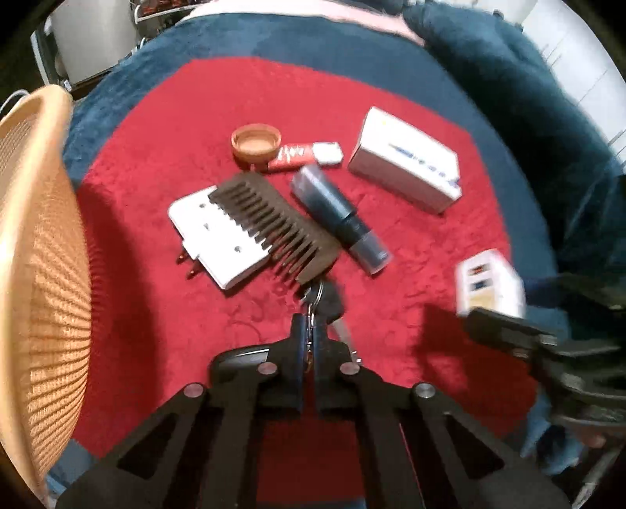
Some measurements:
the point at column 287, row 298 distance from lens:
0.148 m
greater camera distance (the point at column 276, row 201, the point at column 215, row 324):
The point at column 276, row 201
the point at column 287, row 298 / the point at column 215, row 324 distance:
0.049 m
the point at column 443, row 430 compared to the point at column 378, row 385, nearer:
The point at column 443, row 430
